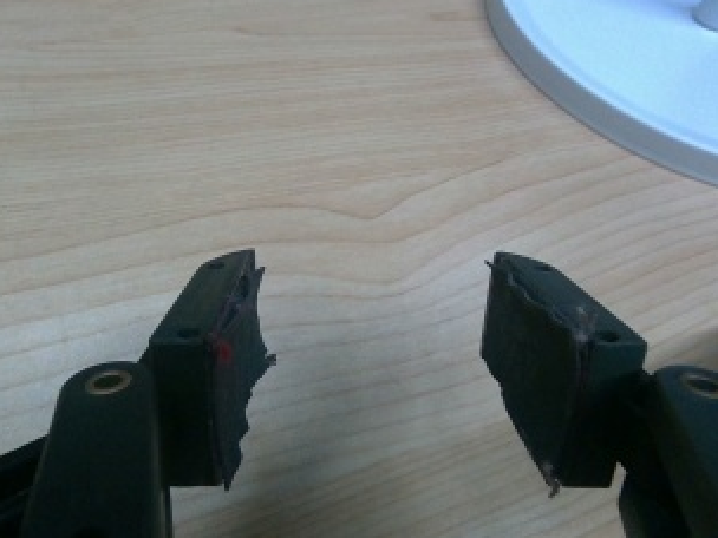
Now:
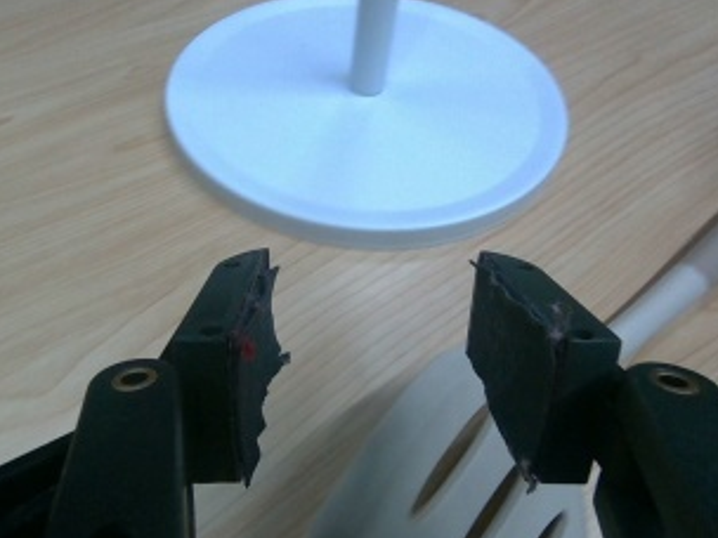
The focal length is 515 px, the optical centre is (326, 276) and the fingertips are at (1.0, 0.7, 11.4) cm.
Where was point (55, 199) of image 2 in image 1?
[374, 45]
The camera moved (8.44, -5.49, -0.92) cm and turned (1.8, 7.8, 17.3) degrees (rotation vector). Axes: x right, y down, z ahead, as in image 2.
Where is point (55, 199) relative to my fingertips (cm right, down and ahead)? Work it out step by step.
Match in image 1: (374, 45)
Lens distortion: small
Corrected for the turn = (374, 45) rotated by (-1.8, -7.8, -17.3) degrees = (237, 69)
Shift in x = 237 - 55 = 182 px
Pixels from centre = 237 - 326 = -89 px
Depth = (focal length · move right - pixels from centre · move ahead) / shift = (515 · 8.44 - (-89) · (-0.92)) / 182 = (4346.6 - 81.88) / 182 = 4264.72 / 182 = 23.4 cm
Right of the camera ≈ -12.4 cm
Down from the camera ≈ -3.6 cm
From the fingertips = (right, down, depth) - fingertips = (-12.4, -3.6, 23.4) - (1.0, 0.7, 11.4) = (-13.4, -4.3, 12.0) cm
Is that point where the fingertips would close? no
